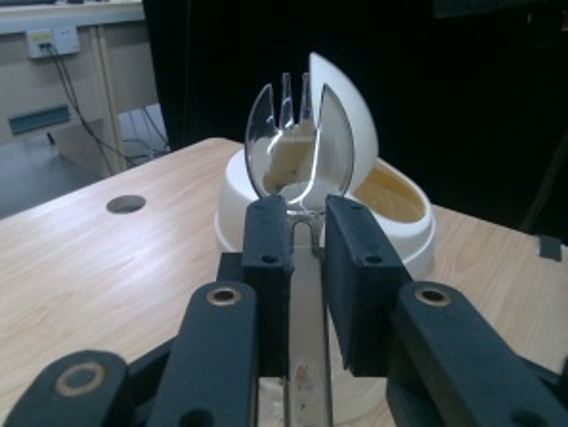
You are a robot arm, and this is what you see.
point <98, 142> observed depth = 162.5 cm
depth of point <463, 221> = 52.4 cm
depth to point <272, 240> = 8.6 cm
